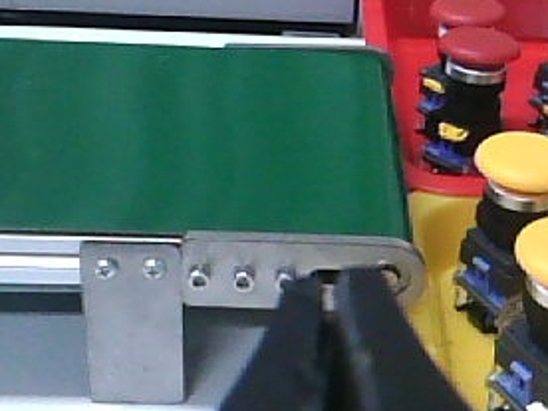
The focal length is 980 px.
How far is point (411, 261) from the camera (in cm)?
32.8
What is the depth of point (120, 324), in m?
0.335
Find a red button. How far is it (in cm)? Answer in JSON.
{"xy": [477, 46], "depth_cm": 45.2}
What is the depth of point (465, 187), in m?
0.430
